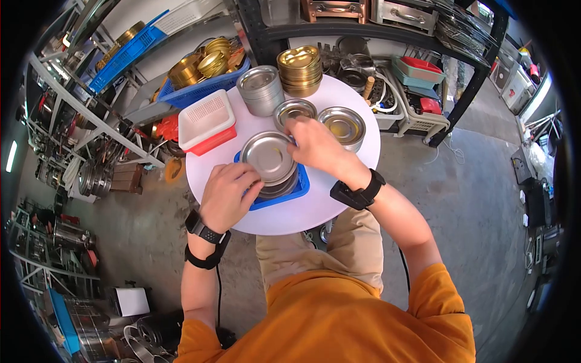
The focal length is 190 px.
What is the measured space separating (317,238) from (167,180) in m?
1.370

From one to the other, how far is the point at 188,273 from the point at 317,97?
0.603 m

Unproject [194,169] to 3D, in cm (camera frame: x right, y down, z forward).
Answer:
(-27.9, -3.7, 51.6)

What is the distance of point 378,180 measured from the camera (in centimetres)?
26.3

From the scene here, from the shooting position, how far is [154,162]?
1396mm

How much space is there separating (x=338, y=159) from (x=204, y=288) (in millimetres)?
337

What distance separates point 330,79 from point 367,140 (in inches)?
11.50

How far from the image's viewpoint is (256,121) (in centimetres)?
55.7

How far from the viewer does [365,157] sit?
432mm

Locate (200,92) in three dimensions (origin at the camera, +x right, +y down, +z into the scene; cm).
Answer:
(-45.2, -47.0, 82.4)

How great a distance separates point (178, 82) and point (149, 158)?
89.2 cm

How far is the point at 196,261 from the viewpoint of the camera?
0.281 metres

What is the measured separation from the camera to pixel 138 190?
1479 mm

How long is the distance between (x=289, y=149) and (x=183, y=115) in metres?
0.403

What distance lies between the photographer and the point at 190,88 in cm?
70.6

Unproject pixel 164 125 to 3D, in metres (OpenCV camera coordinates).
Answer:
(-0.983, -0.454, 1.223)

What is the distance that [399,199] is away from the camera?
10.41 inches

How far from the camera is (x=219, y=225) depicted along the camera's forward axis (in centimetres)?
27.8
